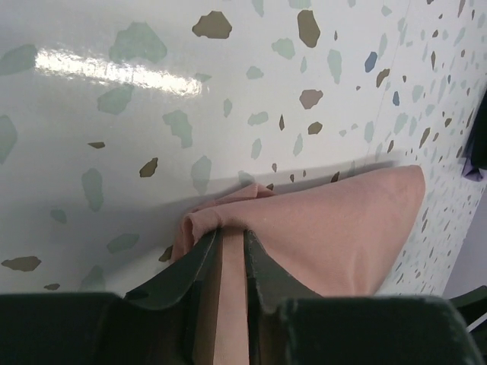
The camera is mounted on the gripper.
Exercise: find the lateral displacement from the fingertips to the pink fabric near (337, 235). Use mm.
Probably 69 mm to the right.
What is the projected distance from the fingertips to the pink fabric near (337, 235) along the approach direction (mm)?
About 28 mm along the axis.
